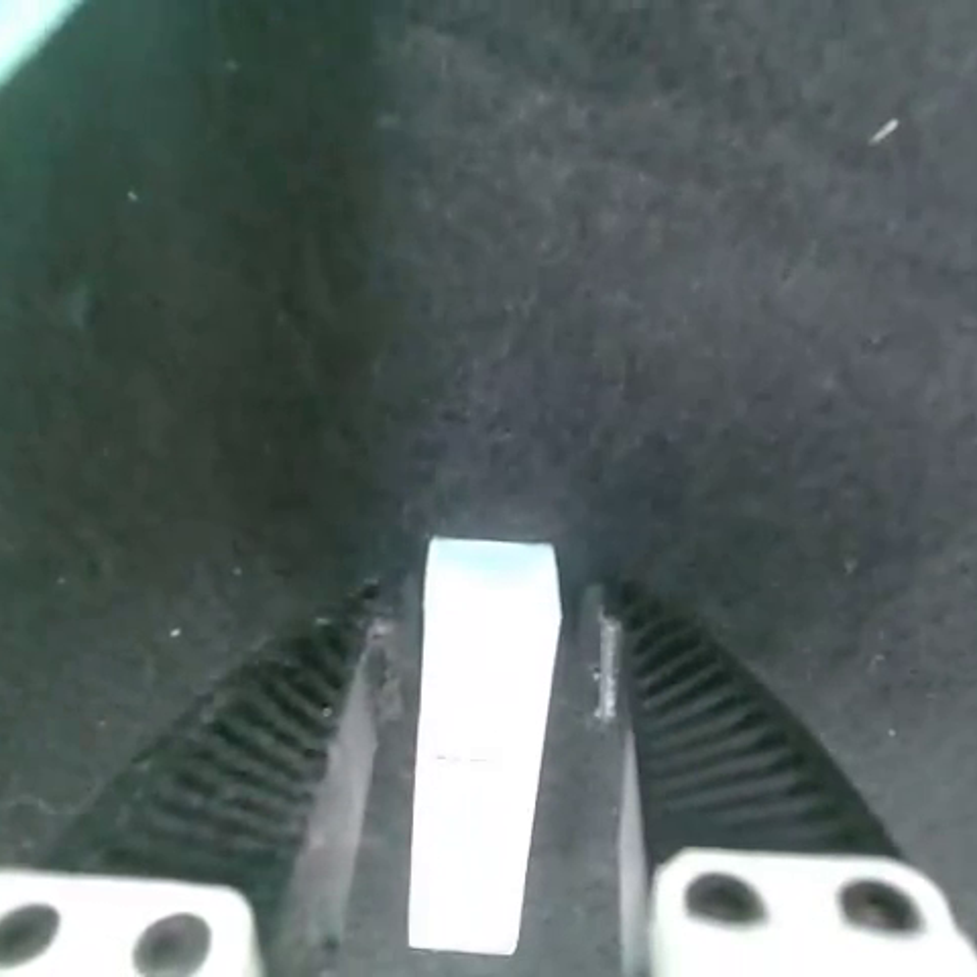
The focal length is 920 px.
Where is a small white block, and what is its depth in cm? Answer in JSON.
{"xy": [479, 774], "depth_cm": 12.9}
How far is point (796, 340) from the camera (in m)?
0.108
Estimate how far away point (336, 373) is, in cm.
11.2
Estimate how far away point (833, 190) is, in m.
0.099
